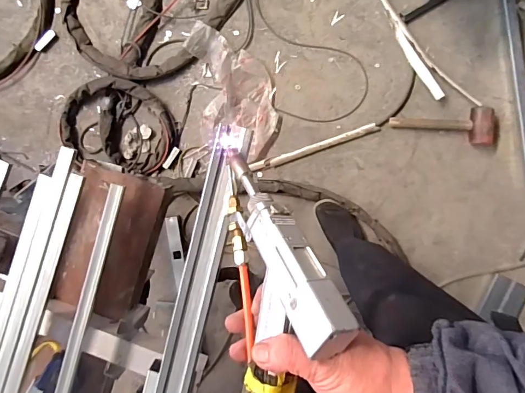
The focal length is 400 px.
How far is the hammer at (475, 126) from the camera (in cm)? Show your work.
Edge pixels: (387, 124), (498, 124)
Actual size across the line of sight ≈ 33.0 cm
Size in the image = 498 − 387 = 111 px
Distance from the camera = focal length × actual size ÷ size in the image = 400 × 33.0 ÷ 111 = 118.9 cm
